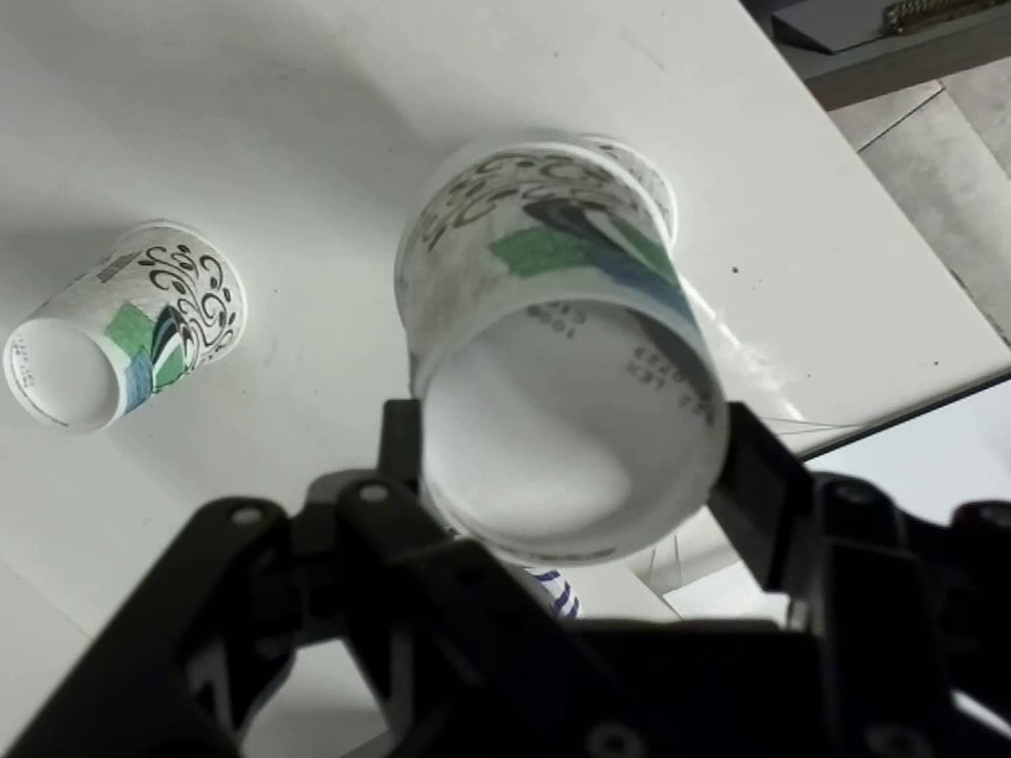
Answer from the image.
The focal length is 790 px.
Q: Does the paper cup at x=143, y=319 have a width larger than 0.04 meters? (Y/N)
A: Y
Q: Give an estimate of the overall length of the paper cup at x=143, y=319. (in m)
A: 0.128
Q: depth from camera for the paper cup at x=143, y=319
(in m)
A: 0.376
